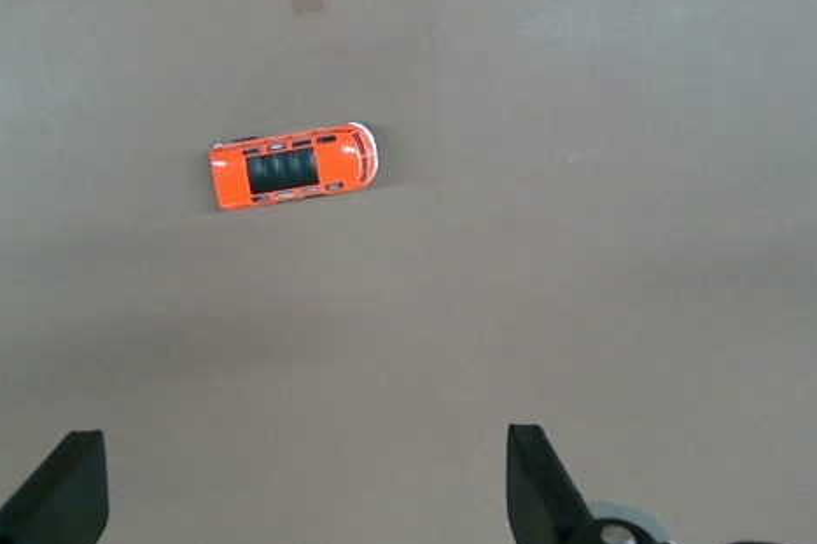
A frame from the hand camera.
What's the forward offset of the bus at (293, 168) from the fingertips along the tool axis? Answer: 13.0 in
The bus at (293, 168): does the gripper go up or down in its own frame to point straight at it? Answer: up
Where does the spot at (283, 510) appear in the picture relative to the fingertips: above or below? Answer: below
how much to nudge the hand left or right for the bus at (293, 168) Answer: left by 1.3 in
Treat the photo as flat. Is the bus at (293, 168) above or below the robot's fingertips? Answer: above
